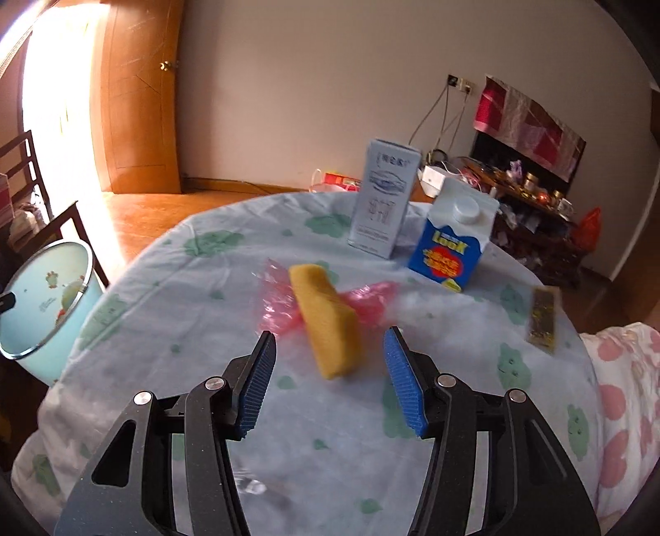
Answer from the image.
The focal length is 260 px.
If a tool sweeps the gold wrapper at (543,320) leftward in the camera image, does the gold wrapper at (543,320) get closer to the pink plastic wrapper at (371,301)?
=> yes
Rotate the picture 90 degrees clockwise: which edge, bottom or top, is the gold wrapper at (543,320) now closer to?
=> bottom
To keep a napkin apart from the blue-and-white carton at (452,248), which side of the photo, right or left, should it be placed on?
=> left
